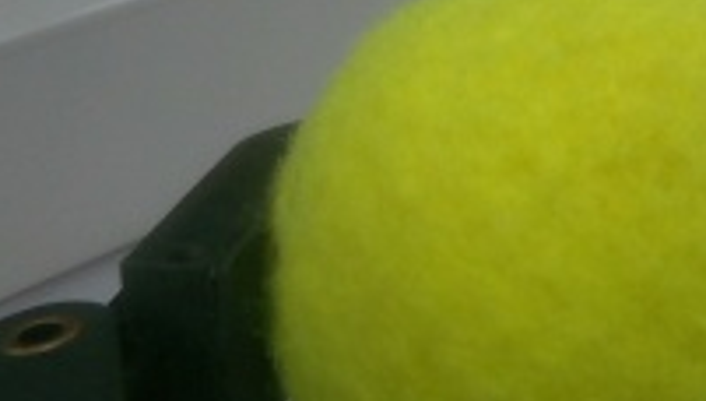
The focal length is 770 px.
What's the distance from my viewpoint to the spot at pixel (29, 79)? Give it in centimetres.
~20.9 cm
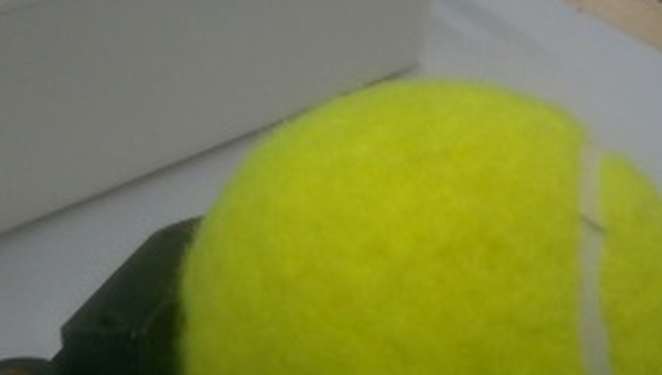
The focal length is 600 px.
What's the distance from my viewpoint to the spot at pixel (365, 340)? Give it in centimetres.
~4.6 cm
